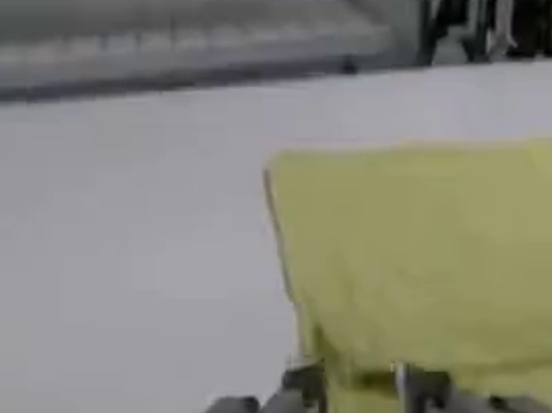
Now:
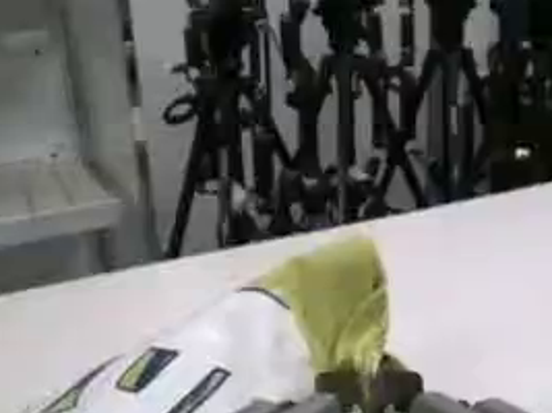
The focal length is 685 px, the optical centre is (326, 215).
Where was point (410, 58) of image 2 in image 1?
out of view
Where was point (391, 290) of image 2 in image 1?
out of view
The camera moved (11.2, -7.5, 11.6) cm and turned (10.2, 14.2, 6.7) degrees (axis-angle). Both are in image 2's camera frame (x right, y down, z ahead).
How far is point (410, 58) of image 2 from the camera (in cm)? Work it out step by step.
Match in image 1: out of view, so can't triangulate
Depth by eye ≈ 162.0 cm
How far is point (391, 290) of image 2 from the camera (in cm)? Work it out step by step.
Match in image 1: out of view, so can't triangulate
Depth by eye ≈ 55.2 cm
